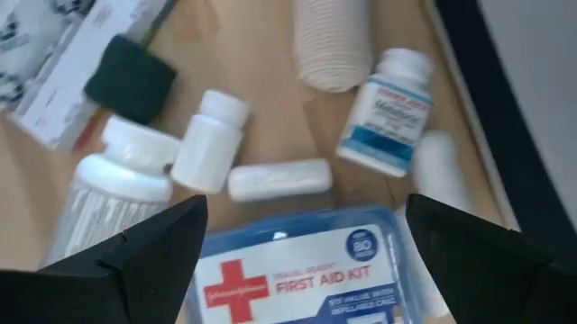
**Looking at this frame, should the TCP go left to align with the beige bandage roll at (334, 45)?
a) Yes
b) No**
b

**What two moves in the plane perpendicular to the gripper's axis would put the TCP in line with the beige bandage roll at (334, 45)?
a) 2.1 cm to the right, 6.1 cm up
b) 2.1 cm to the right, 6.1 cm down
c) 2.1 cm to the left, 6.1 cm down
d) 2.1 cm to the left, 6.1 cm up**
a

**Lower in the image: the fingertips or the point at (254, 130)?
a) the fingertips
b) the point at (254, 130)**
a

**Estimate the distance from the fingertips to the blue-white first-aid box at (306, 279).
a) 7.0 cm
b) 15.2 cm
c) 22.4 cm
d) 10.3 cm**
d

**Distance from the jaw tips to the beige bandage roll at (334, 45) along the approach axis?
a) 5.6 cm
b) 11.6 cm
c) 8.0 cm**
b

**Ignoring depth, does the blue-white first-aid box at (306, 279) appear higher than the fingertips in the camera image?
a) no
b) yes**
a

